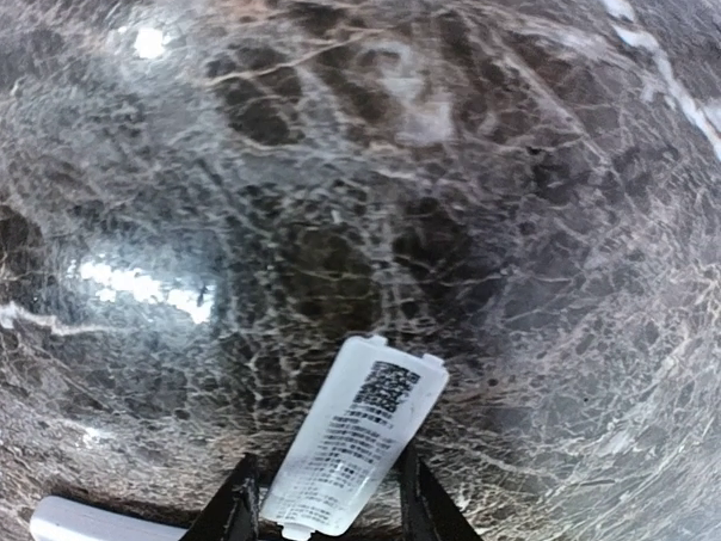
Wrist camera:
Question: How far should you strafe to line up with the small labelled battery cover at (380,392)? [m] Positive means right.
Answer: +0.011

